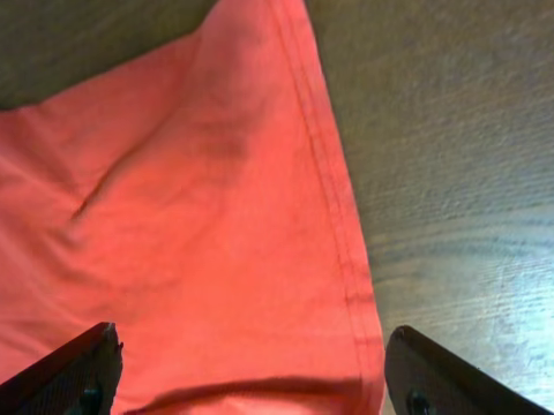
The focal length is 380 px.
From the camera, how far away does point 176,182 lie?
20.9 cm

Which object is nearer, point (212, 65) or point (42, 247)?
point (212, 65)

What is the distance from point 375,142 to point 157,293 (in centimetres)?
15.5

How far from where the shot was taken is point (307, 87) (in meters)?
0.182

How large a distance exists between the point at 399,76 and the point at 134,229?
0.167 m

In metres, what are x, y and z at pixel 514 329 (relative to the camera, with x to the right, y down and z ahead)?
(0.116, 0.060, 0.190)

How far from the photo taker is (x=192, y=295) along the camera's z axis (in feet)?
0.734

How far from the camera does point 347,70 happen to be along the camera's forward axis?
0.178m

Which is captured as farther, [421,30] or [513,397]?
[421,30]

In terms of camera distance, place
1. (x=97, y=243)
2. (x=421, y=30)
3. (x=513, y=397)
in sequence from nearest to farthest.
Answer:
(x=513, y=397)
(x=421, y=30)
(x=97, y=243)

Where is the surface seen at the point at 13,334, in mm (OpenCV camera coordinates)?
(-198, 96, 266)

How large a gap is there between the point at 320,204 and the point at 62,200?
16.2 centimetres

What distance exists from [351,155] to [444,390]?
0.130 metres

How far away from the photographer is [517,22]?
16.0 cm

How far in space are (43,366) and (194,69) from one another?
16.1 centimetres

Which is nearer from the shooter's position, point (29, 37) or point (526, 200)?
point (526, 200)

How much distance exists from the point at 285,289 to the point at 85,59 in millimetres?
172

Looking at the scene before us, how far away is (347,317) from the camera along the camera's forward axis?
0.676 ft

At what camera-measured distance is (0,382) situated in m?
0.282

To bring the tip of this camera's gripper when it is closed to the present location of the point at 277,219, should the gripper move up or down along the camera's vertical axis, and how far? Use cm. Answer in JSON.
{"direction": "up", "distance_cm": 2.8}

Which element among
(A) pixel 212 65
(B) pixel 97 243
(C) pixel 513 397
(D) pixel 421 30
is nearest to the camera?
(C) pixel 513 397

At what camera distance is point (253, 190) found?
0.658 ft

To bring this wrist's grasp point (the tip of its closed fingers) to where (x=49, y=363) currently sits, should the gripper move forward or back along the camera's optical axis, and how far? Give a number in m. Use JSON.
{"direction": "back", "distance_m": 0.028}

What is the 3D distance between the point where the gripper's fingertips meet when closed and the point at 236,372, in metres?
0.153

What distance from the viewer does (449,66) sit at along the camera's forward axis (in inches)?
6.65

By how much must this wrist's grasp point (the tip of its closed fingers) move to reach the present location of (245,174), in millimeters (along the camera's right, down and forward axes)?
(-11, -52, 105)

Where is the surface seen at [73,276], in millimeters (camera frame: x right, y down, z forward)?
(-136, 46, 240)
